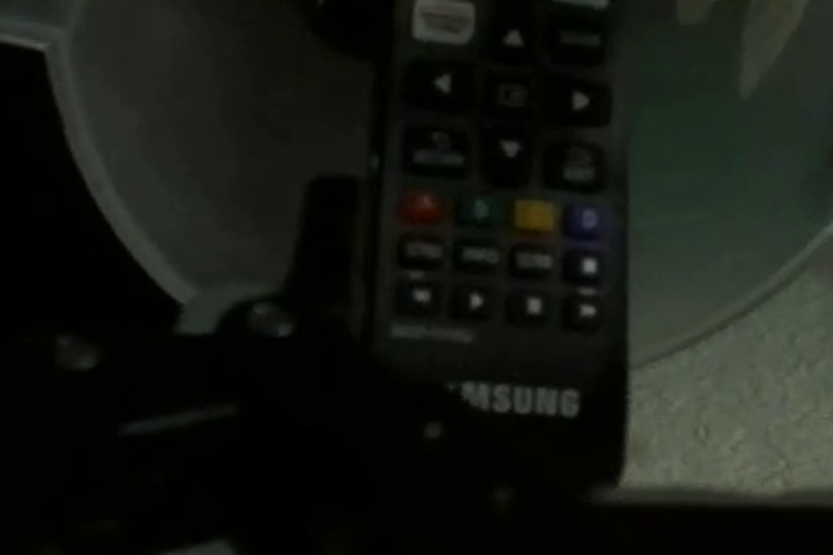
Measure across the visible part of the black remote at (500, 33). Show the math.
Real size ≈ 3.8 cm
Edges: (390, 34), (612, 33)
Apparent size = √((612 − 390)² + (34 − 33)²) = 222 px
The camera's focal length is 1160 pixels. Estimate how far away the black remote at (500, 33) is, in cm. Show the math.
Depth = focal length × real size ÷ apparent size = 1160 × 3.8 ÷ 222 = 19.9 cm
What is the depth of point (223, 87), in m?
0.218
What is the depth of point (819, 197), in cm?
19.0
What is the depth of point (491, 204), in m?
0.181
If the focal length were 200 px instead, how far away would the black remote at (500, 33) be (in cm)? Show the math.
Depth = focal length × real size ÷ apparent size = 200 × 3.8 ÷ 222 = 3.4 cm
